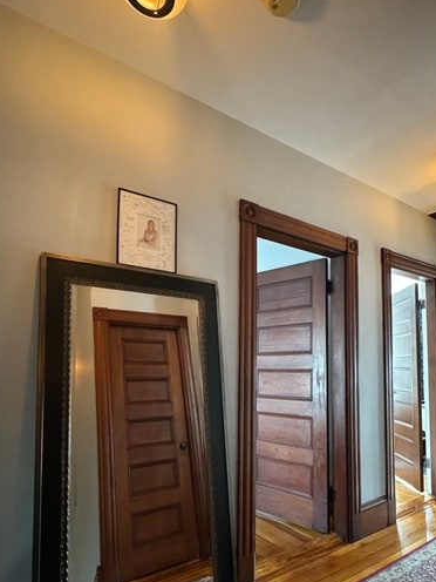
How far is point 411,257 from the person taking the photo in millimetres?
3179

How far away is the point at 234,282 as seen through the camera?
2.10m

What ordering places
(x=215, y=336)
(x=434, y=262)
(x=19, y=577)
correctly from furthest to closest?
(x=434, y=262), (x=215, y=336), (x=19, y=577)

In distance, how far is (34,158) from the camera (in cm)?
169

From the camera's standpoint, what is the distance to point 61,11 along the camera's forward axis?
1.73 metres

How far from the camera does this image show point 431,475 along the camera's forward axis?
307 cm

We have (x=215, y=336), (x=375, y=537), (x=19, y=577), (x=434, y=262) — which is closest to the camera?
(x=19, y=577)

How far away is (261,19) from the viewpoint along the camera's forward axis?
1.68 meters

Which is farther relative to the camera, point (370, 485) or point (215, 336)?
point (370, 485)

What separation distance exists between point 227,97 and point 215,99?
0.07 m

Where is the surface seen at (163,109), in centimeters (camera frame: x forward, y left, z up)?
(205, 26, 89)

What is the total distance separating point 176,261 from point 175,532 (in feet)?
4.23

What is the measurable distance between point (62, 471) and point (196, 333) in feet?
2.69

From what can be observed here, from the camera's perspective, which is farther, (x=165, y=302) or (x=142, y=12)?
(x=165, y=302)

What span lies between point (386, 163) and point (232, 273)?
58.5 inches

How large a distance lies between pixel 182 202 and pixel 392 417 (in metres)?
2.20

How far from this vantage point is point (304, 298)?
289 cm

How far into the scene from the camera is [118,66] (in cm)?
196

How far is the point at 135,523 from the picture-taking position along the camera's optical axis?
4.89 feet

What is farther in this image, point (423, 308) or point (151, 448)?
point (423, 308)

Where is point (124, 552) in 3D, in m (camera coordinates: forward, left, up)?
(1.45, 0.39, -1.11)

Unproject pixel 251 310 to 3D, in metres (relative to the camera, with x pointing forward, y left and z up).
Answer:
(2.10, -0.20, -0.13)

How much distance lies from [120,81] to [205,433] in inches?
67.4
